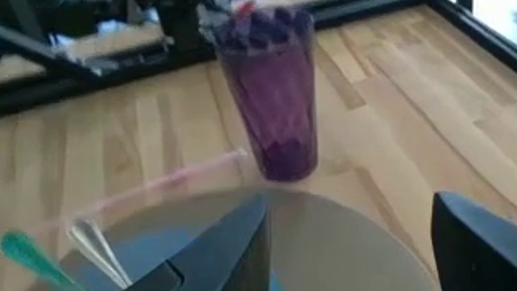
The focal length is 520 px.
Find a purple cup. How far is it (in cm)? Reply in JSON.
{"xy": [278, 119], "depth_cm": 47.5}
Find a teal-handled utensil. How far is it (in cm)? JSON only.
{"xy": [18, 246], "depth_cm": 36.8}
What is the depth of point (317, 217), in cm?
48.4
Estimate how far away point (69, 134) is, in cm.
64.6
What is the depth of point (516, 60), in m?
0.624
